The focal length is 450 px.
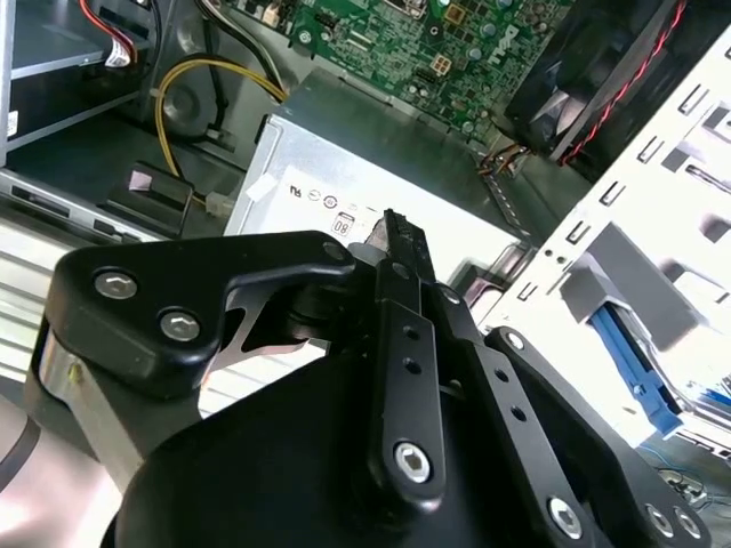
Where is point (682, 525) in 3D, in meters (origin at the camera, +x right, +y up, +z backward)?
(0.056, -0.045, -0.078)

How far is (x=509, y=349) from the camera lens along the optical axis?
0.371ft

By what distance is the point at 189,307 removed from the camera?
79 millimetres

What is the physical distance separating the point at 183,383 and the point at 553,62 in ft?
0.833

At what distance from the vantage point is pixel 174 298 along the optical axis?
7.9cm

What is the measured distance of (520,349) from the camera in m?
0.115

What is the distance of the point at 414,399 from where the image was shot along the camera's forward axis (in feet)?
0.249

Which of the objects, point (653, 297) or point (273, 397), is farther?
point (653, 297)

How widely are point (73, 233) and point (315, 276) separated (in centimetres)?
17.5

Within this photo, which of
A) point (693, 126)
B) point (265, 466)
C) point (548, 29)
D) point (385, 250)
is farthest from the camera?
point (548, 29)

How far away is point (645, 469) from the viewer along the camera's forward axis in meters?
0.089

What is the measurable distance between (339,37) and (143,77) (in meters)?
0.142

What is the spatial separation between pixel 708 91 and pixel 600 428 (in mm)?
149

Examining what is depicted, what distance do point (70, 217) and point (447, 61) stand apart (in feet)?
0.805

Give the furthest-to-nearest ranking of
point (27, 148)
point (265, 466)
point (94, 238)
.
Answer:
point (27, 148), point (94, 238), point (265, 466)

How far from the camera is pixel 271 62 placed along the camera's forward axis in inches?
12.14

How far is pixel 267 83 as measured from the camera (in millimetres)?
304

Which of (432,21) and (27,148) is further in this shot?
(432,21)

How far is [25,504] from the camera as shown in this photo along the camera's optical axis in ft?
1.220

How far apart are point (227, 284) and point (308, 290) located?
0.026 meters

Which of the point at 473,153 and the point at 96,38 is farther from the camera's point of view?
the point at 473,153

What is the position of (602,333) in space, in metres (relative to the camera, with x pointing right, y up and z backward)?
(0.195, -0.052, -0.368)

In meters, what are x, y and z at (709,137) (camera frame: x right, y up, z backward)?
(0.259, 0.100, -0.335)
